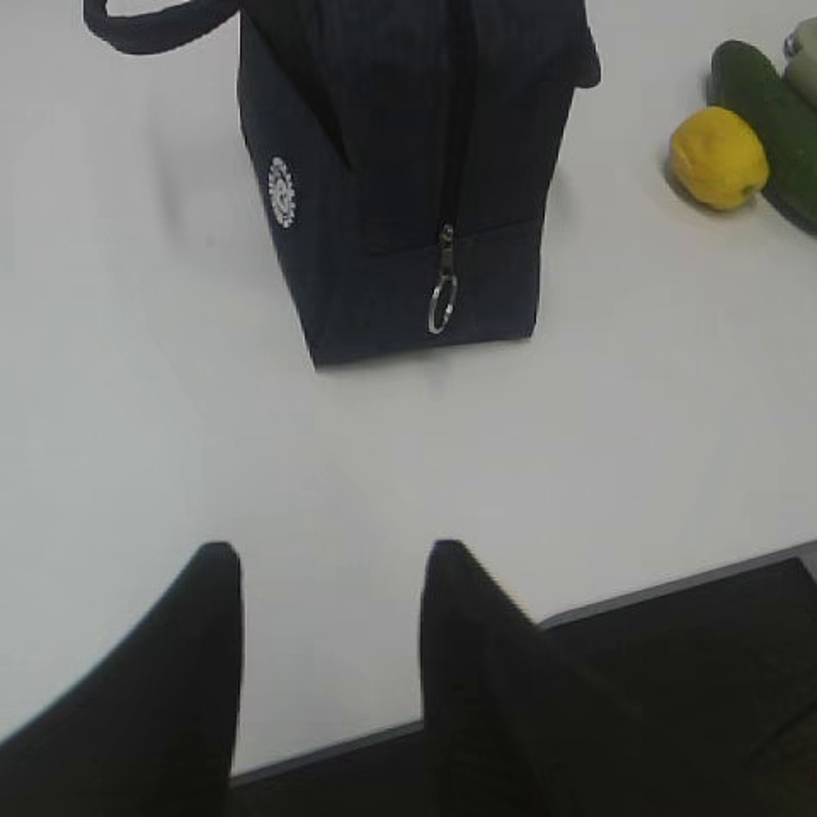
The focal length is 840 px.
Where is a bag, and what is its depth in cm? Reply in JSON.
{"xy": [400, 171], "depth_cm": 32.7}
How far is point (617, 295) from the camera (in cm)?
45.5
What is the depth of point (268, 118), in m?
0.40
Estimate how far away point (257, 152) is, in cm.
44.7
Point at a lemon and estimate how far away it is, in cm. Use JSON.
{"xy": [719, 157], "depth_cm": 47.2}
